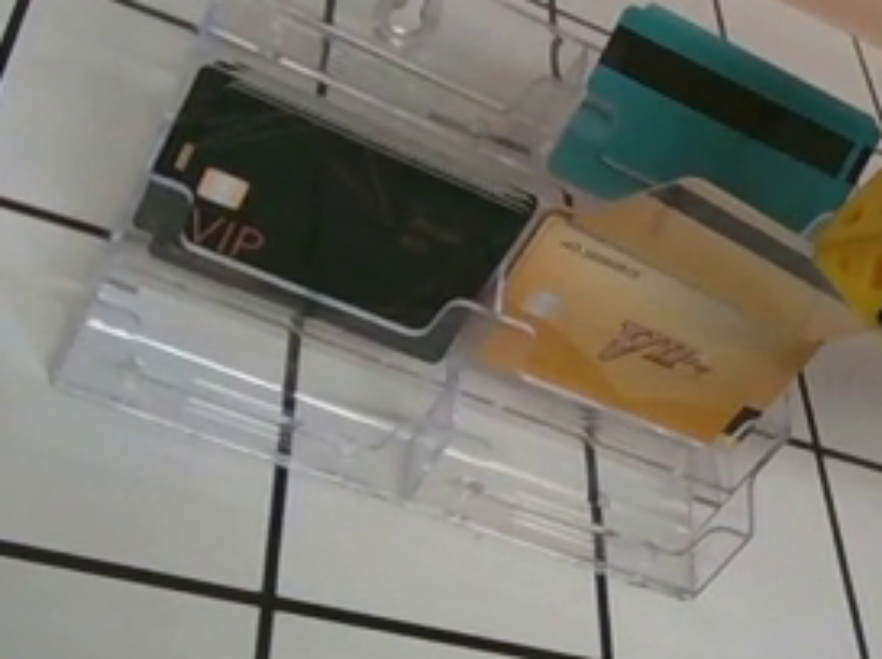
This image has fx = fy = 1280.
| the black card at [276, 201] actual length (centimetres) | 9.0 |
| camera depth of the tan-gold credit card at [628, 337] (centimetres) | 36.8 |
